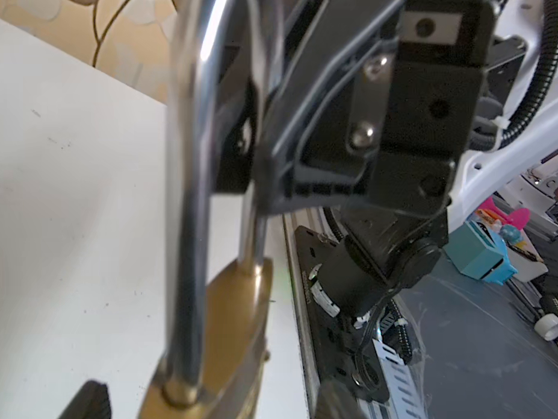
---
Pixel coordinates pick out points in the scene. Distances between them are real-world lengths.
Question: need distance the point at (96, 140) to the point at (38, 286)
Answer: roughly 7.8 inches

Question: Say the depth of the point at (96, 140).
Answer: Somewhere near 16.4 inches.

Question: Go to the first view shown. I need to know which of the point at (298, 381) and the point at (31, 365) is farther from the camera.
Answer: The point at (298, 381).

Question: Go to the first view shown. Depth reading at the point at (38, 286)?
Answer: The point at (38, 286) sits about 10.5 inches away.

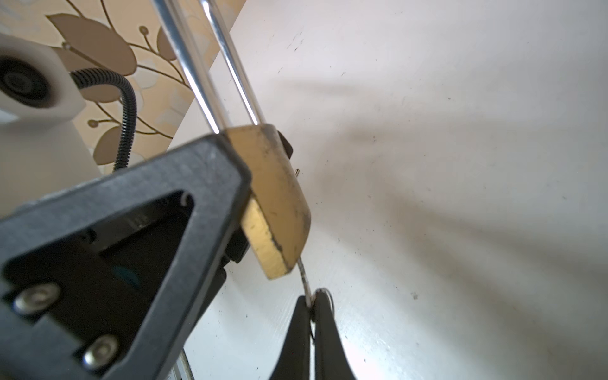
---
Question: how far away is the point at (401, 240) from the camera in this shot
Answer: Somewhere near 6.8 inches.

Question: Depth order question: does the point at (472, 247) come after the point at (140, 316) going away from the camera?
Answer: Yes.

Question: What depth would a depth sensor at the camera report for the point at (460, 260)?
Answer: The depth is 5.8 inches.

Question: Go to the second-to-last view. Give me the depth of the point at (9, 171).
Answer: The camera is 12.5 inches from the point at (9, 171).

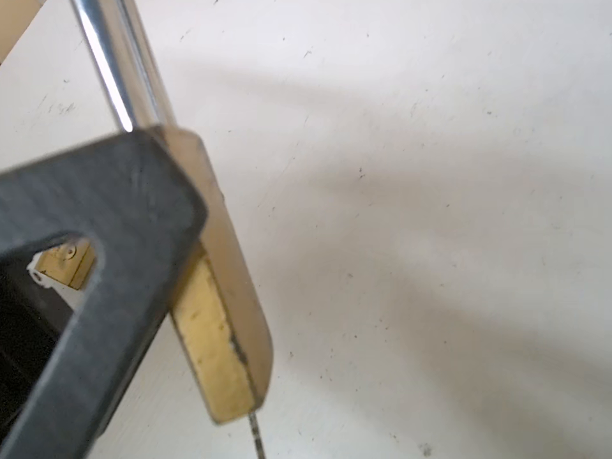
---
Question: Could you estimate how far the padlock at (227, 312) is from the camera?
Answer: Looks like 2.6 inches.

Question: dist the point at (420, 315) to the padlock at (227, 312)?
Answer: It comes to 5.9 inches.

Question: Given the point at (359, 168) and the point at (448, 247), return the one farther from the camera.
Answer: Farther: the point at (359, 168)

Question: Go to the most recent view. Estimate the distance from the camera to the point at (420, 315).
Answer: The point at (420, 315) sits about 7.9 inches away.

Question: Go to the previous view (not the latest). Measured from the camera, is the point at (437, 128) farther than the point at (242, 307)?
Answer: No.

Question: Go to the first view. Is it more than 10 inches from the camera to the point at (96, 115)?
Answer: Yes.

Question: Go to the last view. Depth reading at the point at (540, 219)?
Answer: 7.8 inches or so.

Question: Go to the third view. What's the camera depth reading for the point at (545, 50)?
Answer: It's roughly 9.2 inches from the lens.

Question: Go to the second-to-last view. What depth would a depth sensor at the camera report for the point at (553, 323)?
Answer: Estimated at 4.6 inches.

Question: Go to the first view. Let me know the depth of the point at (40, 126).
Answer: Its depth is about 14.9 inches.

